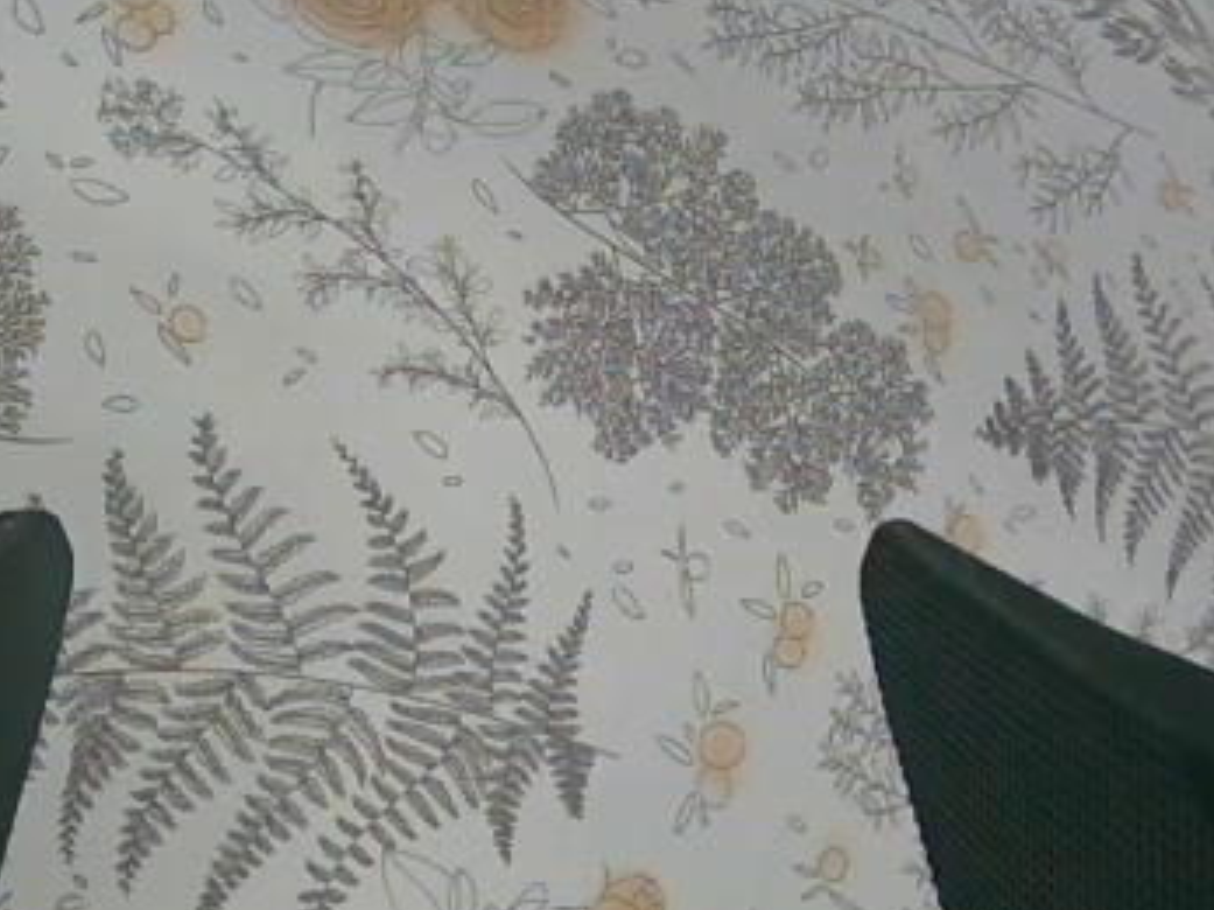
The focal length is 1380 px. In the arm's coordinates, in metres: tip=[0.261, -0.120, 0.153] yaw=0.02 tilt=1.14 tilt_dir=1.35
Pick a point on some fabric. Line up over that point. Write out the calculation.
Fabric: at (488, 92)
Where the gripper would land: (141, 606)
Offset right in the image ≈ 0.073 m
Offset up in the image ≈ 0.120 m
Image right, in the arm's axes = (cos(yaw), sin(yaw)) = (cos(0.02), sin(0.02)) = (1.000, 0.020)
Image up, in the arm's axes = (-sin(yaw), cos(yaw)) = (-0.020, 1.000)
Move = offset right × image right + offset up × image up = 0.073 × (1.000, 0.020) + 0.120 × (-0.020, 1.000) = (0.071, 0.121) m
New position = tip + move = (0.261, -0.120) + (0.071, 0.121) = (0.332, 0.001) m
Distance to move = √(0.071² + 0.121²) = 0.140 m
Already lined up (within 0.02 m)? 0.140 ≥ 0.02, so no
